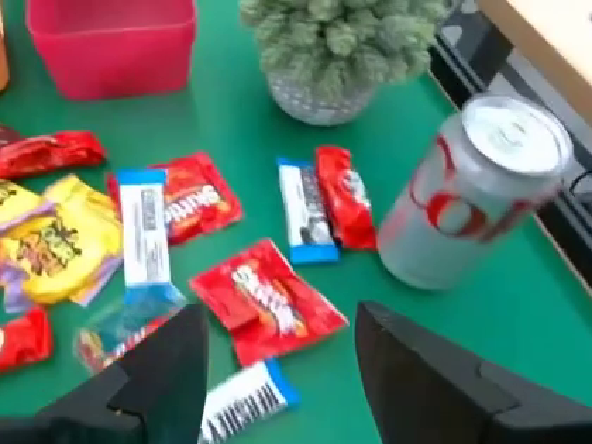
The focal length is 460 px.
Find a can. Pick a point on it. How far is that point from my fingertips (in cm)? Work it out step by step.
Where the fingertips would meet: at (279, 331), depth ≈ 10.9 cm
Can: at (474, 195), depth ≈ 23.1 cm
Ahead = object depth - fingertip depth = 23.1 - 10.9 = 12.2 cm
Right of the fingertips ≈ 11.1 cm
Down from the fingertips ≈ -4.8 cm
Straight-line distance = √(ahead² + right² + down²) = √(12.2² + 11.1² + (-4.8)²) = 17.2 cm
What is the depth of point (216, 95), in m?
0.405
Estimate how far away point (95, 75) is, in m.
0.369
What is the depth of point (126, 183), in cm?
32.1
